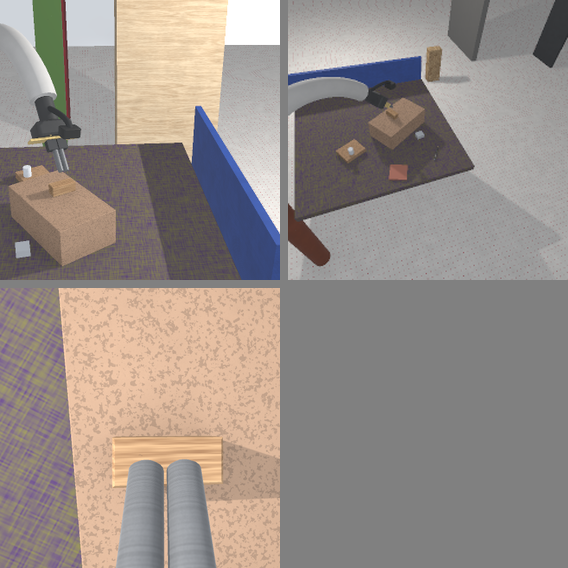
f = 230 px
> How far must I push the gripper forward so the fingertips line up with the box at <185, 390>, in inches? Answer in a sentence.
The box at <185, 390> is 2.7 inches ahead.
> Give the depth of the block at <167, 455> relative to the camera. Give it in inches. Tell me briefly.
Depth: 4.7 inches.
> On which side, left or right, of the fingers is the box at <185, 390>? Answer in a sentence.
That's right.
